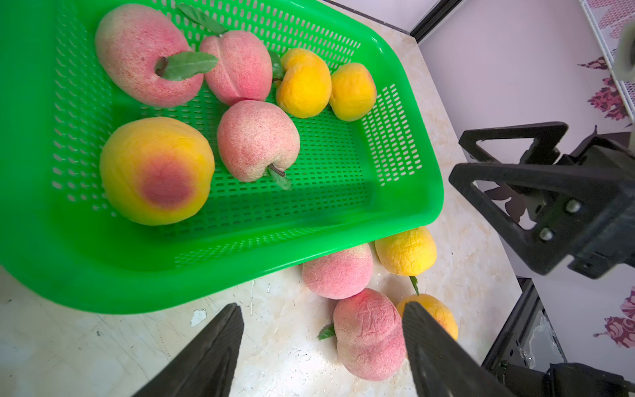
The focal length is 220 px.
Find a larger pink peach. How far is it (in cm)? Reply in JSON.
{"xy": [137, 36], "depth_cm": 16.4}
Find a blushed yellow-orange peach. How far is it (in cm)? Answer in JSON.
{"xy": [157, 156], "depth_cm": 14.2}
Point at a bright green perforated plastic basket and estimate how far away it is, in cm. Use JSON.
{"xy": [98, 262], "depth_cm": 11.0}
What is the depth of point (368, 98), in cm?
31.4
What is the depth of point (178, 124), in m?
0.16
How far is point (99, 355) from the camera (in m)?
0.16
